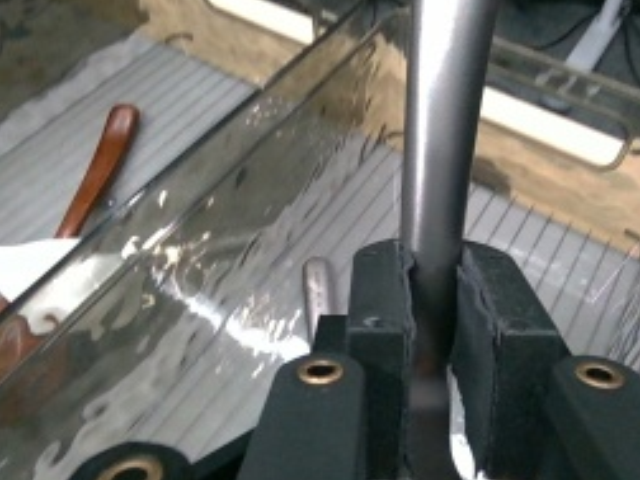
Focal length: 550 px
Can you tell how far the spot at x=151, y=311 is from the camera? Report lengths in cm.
approx. 21.3 cm
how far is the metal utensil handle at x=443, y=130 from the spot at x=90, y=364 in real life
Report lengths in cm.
approx. 16.8 cm
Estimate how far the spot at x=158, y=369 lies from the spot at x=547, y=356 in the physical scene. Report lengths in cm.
approx. 19.4 cm
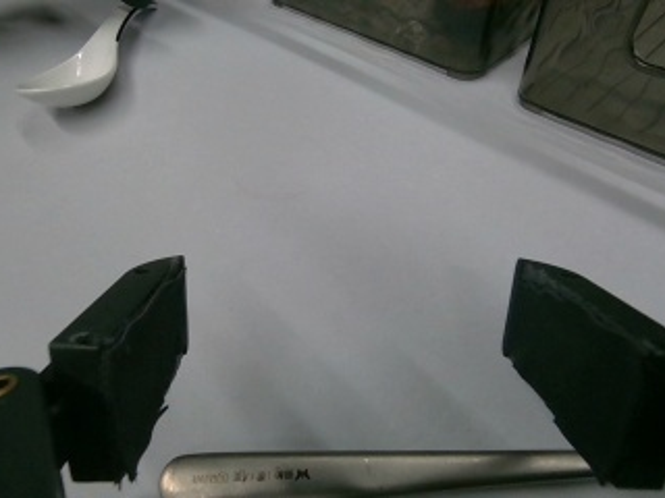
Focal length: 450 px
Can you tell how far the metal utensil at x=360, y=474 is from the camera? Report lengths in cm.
approx. 10.8 cm
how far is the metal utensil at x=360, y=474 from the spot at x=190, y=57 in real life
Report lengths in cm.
approx. 22.8 cm
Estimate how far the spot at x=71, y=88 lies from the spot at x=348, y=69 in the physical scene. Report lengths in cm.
approx. 13.0 cm
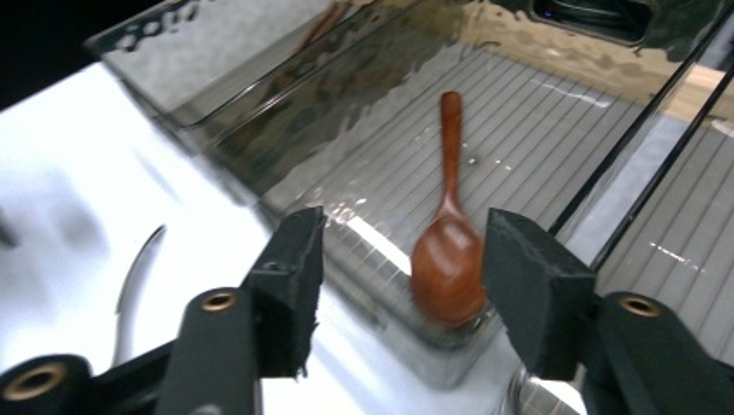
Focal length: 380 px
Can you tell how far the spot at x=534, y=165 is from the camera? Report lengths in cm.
approx. 24.6 cm
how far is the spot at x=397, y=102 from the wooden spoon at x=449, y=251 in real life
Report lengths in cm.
approx. 14.5 cm
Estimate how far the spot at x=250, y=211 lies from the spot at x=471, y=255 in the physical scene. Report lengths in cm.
approx. 15.1 cm
